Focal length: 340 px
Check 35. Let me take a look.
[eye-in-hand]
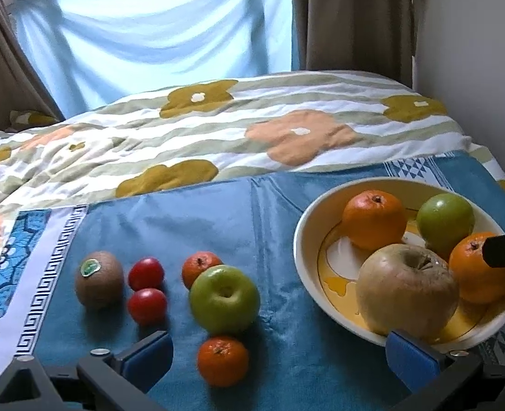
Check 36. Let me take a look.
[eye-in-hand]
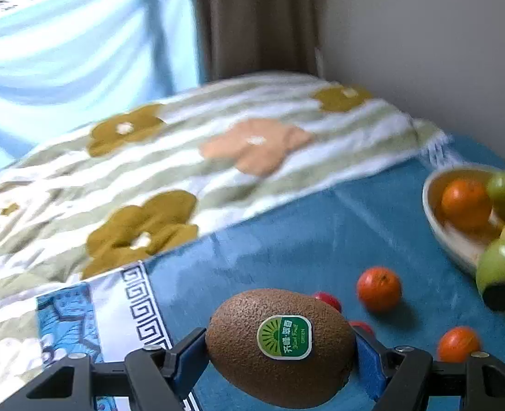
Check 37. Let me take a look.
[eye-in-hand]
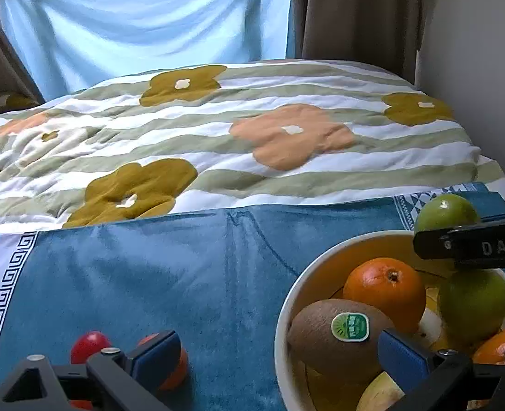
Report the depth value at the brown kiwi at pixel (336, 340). About 16.9 cm
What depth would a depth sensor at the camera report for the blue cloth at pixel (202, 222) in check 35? About 36.8 cm
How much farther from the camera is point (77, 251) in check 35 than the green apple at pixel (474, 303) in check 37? 17.4 cm
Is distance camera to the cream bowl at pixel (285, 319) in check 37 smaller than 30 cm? Yes
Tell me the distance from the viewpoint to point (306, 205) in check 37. About 33.7 cm
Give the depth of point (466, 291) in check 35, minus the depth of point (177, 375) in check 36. 12.3 cm
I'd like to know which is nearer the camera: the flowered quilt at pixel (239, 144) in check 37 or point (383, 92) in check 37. The flowered quilt at pixel (239, 144) in check 37
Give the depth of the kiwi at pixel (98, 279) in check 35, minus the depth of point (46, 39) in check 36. -82.8 cm
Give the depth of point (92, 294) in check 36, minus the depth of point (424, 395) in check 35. 24.8 cm
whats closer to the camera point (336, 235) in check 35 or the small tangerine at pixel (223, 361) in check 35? The small tangerine at pixel (223, 361) in check 35
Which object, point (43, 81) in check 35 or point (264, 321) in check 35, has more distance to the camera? Point (43, 81) in check 35
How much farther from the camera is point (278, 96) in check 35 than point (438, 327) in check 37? 87.4 cm
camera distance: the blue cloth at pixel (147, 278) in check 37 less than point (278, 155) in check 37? Yes
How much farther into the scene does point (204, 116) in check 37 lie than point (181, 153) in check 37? About 12.9 cm
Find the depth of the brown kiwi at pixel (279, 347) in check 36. About 11.1 cm
